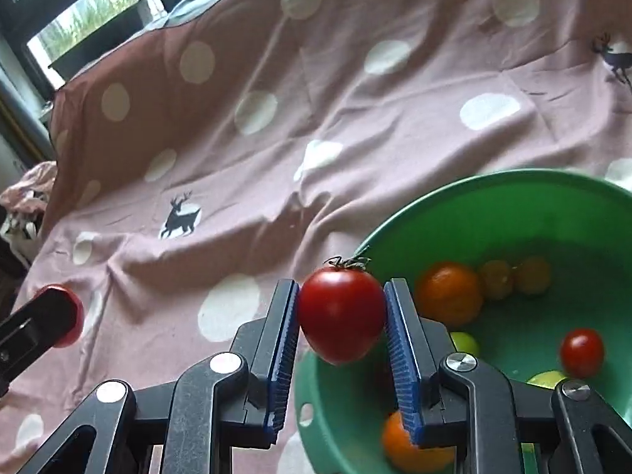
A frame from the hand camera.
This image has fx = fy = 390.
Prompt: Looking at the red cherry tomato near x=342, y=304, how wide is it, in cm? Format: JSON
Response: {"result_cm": 2.7}

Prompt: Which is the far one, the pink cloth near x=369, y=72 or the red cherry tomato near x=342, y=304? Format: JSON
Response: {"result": "pink cloth"}

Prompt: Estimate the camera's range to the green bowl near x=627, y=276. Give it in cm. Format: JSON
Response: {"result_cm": 18.6}

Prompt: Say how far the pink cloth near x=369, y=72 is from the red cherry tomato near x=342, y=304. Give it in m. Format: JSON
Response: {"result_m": 0.431}

